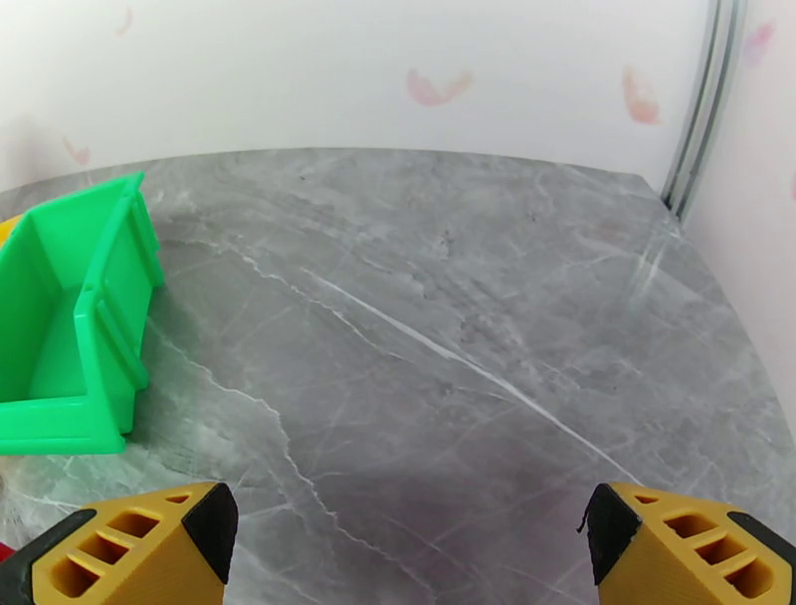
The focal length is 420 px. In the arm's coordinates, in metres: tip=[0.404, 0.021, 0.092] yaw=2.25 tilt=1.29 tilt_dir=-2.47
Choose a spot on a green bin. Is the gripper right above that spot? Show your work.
Green bin: pixel (76, 408)
Where the gripper would land: (404, 573)
Error right in the picture ≈ -0.157 m
Error up in the picture ≈ 0.039 m
Picture right, in the arm's axes = (cos(yaw), sin(yaw)) = (cos(2.25), sin(2.25)) = (-0.628, 0.778)
Picture up, in the arm's axes = (-sin(yaw), cos(yaw)) = (-0.778, -0.628)
Move = error right × picture right + error up × picture up = -0.157 × (-0.628, 0.778) + 0.039 × (-0.778, -0.628) = (0.068, -0.147) m
Target = tip + move = (0.404, 0.021) + (0.068, -0.147) = (0.472, -0.126) m
Length of the move = √(0.068² + (-0.147)²) = 0.162 m
Lined up (within 0.02 m)? 0.162 ≥ 0.02, so no
